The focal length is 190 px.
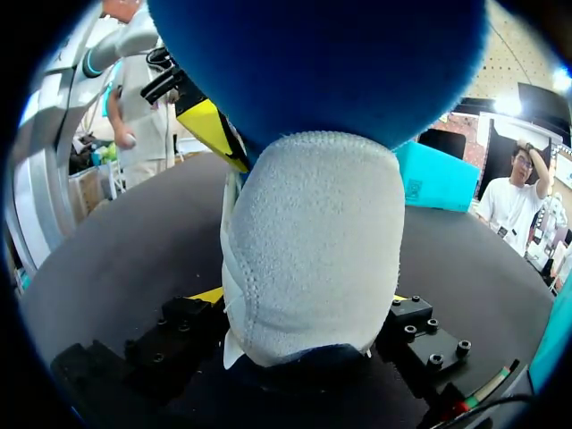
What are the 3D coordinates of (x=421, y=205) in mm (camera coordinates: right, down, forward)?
(287, -34, 372)

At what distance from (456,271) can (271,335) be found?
252 mm

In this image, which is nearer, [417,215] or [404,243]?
[404,243]

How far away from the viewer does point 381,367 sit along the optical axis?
0.09 m

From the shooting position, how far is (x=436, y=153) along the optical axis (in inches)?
12.22

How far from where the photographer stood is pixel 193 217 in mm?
245

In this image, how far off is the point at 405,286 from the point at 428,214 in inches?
10.26

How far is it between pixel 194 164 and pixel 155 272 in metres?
0.55

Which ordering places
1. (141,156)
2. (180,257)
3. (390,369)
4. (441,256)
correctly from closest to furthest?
(390,369) < (180,257) < (441,256) < (141,156)

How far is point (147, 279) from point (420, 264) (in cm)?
29.8

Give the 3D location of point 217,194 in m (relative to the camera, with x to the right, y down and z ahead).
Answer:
(-0.152, -0.048, 0.330)

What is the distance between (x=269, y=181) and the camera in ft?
0.17

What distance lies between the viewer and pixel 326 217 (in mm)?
49

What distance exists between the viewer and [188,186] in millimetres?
363

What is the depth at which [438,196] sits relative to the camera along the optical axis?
0.36 meters

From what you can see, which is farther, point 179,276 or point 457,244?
point 457,244

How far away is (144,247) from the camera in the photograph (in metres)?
0.17
